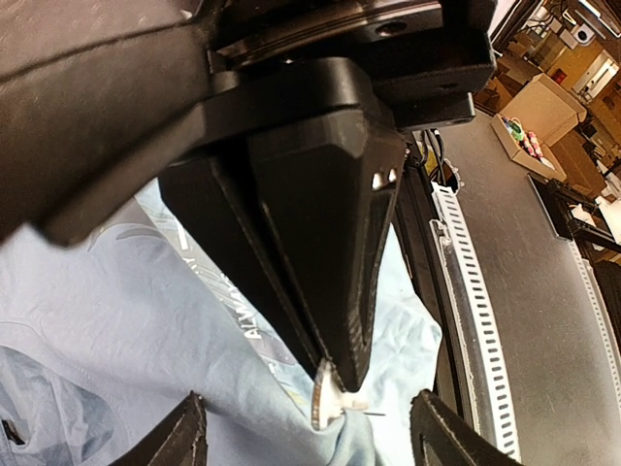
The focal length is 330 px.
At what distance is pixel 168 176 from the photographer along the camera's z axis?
68 mm

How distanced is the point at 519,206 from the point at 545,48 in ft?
16.67

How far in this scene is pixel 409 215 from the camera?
0.39 metres

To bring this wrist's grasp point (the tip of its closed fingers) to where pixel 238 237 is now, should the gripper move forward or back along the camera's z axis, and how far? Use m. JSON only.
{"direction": "back", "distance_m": 0.022}

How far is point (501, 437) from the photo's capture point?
26.0cm

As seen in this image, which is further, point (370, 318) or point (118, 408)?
point (118, 408)

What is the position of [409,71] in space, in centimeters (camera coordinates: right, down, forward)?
(2.3, -3.5, 6.4)

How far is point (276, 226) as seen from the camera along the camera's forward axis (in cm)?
6.6

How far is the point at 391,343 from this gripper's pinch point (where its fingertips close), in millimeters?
194

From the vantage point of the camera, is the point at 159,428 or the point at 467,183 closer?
the point at 159,428

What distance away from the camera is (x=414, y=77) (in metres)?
0.07

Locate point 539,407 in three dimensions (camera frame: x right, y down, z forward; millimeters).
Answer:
(286, 209, 293)

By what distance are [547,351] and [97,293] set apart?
504 millimetres

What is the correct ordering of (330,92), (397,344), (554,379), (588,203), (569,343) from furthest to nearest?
(588,203) → (569,343) → (554,379) → (397,344) → (330,92)

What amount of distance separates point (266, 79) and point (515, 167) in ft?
2.35

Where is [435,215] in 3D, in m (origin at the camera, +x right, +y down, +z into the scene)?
(0.171, -0.024, 0.406)

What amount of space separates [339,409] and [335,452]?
0.01m

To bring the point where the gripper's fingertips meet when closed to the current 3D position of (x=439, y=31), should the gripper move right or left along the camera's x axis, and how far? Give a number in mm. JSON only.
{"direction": "right", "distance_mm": 26}

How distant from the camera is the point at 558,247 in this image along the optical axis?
497 millimetres

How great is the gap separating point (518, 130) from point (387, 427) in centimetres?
71.8

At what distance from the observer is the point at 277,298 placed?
77 millimetres

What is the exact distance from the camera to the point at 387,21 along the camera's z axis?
51mm

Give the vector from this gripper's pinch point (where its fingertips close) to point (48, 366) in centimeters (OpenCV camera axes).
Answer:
(-17.7, 3.7, 7.8)

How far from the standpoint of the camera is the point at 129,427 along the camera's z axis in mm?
162

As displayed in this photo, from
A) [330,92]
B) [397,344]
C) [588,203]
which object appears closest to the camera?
[330,92]

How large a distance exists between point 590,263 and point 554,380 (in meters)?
0.38
